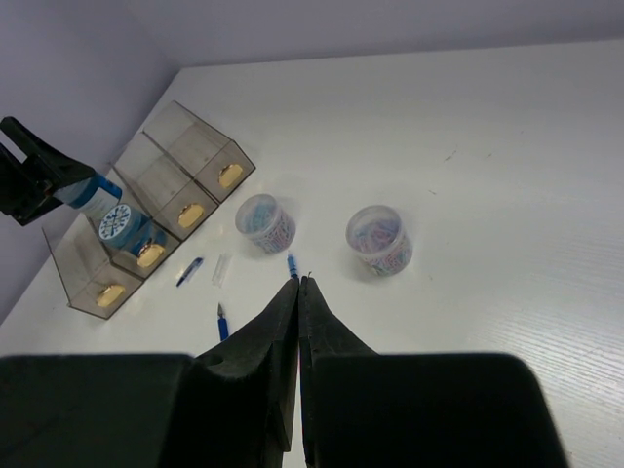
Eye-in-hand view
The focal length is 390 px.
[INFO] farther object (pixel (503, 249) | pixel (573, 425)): Pixel (503, 249)
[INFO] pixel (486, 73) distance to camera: 0.499 m
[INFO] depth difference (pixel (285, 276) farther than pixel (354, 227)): 0.065 m
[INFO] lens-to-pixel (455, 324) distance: 0.363 m
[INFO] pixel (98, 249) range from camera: 0.645 m
